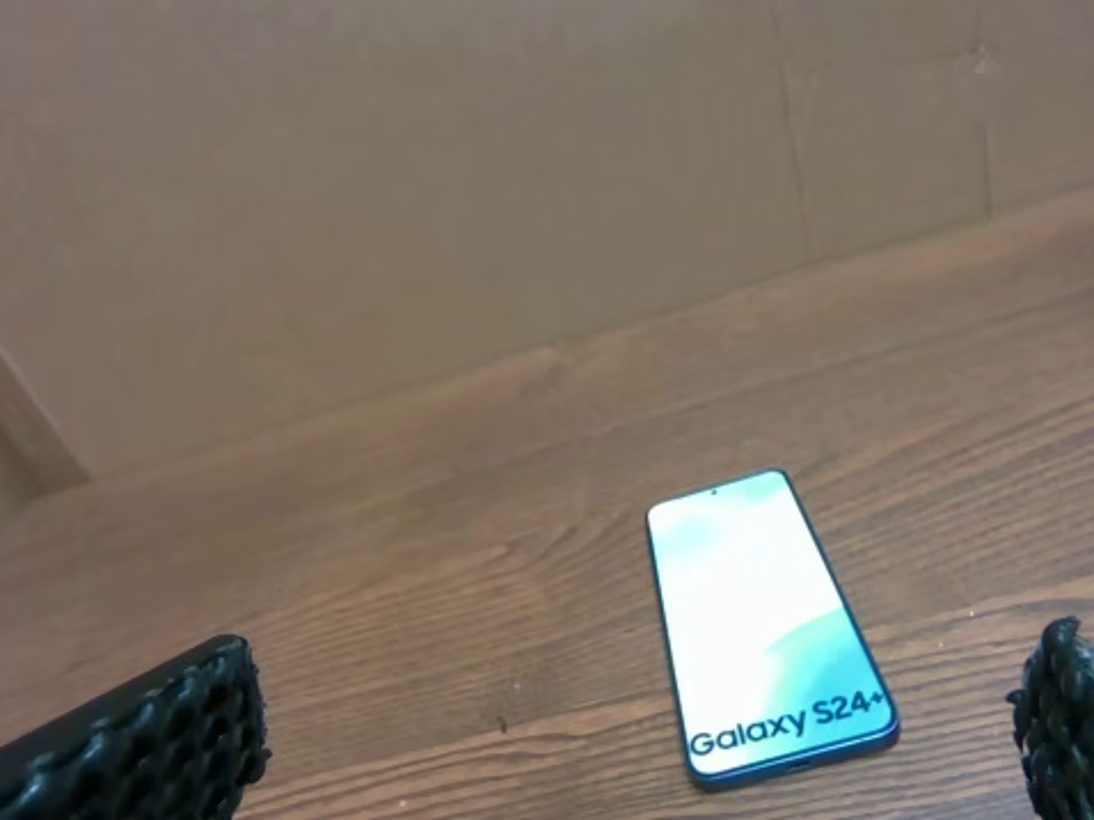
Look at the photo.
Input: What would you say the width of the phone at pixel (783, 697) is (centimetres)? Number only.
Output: 7.3
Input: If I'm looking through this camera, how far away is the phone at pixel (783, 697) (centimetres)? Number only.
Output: 26.9
